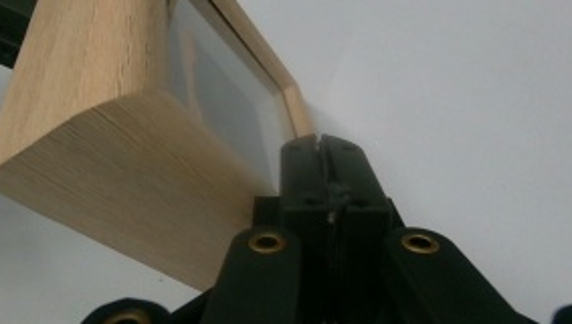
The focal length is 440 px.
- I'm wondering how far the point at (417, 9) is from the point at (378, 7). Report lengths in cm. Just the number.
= 2.4
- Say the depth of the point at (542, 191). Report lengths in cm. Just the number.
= 18.5
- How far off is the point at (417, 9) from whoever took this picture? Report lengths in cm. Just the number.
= 28.0
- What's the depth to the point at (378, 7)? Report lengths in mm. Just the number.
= 285
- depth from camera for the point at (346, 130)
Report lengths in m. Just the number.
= 0.219
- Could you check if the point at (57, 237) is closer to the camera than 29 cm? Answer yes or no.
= Yes.
